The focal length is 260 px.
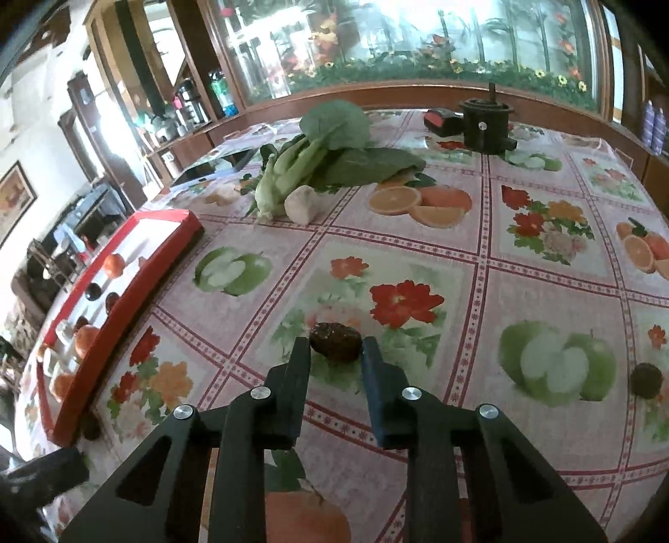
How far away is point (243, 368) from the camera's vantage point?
0.453 feet

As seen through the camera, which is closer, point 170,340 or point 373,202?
point 170,340

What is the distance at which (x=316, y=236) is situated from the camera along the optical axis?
7.82 inches

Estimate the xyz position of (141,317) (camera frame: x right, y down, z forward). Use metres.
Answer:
(-0.180, 0.037, 0.191)

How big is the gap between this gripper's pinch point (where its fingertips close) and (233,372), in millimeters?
64

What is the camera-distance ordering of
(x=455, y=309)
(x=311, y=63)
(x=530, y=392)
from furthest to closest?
(x=311, y=63) → (x=455, y=309) → (x=530, y=392)

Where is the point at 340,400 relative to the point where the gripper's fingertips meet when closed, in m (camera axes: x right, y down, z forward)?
(0.003, 0.023, -0.014)

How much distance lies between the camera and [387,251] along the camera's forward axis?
172 millimetres

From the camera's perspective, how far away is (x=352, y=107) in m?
0.263

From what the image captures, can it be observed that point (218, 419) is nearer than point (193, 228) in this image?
Yes

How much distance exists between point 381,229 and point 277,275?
0.084 metres

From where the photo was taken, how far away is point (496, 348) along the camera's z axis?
110 millimetres

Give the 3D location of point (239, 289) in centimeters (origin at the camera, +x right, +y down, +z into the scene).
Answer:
(-6.9, 0.8, 18.1)

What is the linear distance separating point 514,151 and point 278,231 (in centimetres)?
29.6

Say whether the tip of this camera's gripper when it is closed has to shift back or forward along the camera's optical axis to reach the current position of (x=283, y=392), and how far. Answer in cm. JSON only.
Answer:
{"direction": "back", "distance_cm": 4.9}

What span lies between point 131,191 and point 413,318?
13.022 ft

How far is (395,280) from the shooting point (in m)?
0.155

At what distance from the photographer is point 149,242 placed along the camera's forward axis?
28.4cm

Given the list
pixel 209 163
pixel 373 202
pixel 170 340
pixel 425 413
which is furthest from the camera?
pixel 209 163

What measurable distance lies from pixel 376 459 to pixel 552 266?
0.162 meters

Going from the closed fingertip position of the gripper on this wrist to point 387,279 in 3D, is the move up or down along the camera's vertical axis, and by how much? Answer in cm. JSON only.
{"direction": "up", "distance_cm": 3.6}

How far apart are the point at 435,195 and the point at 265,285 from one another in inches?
6.21

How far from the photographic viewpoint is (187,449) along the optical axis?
50 mm

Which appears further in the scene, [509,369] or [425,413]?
[509,369]

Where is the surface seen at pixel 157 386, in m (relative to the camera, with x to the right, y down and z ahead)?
(-0.124, 0.077, 0.140)

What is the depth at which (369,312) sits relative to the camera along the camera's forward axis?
0.144 m

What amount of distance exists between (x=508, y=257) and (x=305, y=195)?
15.8 cm
